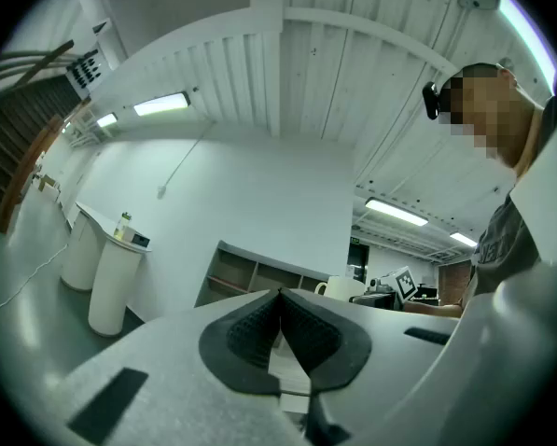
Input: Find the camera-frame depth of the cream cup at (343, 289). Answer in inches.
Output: 10.4 in
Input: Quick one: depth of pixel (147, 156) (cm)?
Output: 149.4 cm
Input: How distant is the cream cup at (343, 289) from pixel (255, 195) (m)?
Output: 1.121 m
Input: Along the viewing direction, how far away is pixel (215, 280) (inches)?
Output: 34.1 in
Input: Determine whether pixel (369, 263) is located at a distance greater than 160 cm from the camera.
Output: Yes
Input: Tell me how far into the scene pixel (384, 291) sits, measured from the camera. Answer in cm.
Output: 25.9 cm
